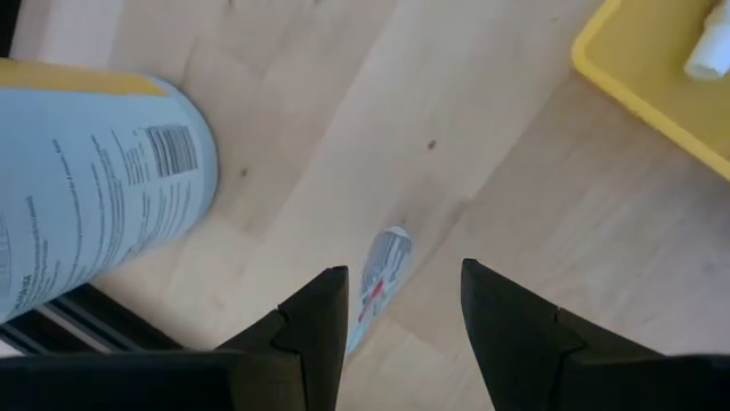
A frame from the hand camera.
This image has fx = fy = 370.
The planar move that aligns the end effector with the white tube at x=708, y=63 is 138mm right and 61mm up.
To bring the fingertips to the yellow basket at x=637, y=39, the gripper must move 115mm right, 72mm up and 91mm forward.
For the fingertips to be even with the white tube at x=708, y=63, the arm must advance 76mm.
